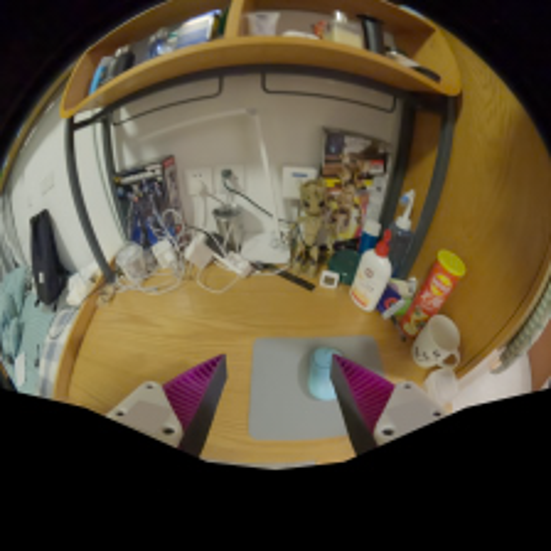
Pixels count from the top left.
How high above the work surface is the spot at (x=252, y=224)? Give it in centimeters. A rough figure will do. 5 centimeters.
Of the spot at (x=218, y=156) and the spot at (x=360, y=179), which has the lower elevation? The spot at (x=360, y=179).
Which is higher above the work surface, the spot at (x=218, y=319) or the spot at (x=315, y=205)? The spot at (x=315, y=205).
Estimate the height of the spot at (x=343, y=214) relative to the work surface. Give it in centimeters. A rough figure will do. 13 centimeters.
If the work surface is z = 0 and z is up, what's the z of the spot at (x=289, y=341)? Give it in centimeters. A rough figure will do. 0 centimeters.
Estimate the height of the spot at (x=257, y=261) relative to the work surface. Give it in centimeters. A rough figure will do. 2 centimeters.
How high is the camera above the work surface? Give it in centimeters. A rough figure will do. 39 centimeters.
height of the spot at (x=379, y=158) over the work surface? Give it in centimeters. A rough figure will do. 31 centimeters.
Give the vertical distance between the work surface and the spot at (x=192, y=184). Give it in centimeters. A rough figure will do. 20 centimeters.
